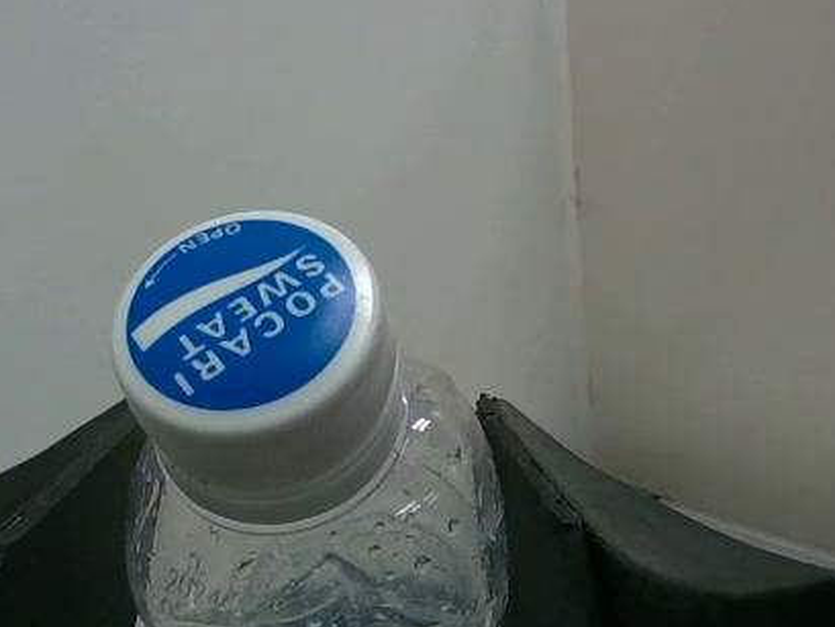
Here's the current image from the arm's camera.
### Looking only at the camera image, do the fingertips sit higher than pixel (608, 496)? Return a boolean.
True

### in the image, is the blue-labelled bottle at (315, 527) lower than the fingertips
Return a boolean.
True

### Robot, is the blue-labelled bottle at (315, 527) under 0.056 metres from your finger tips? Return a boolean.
True

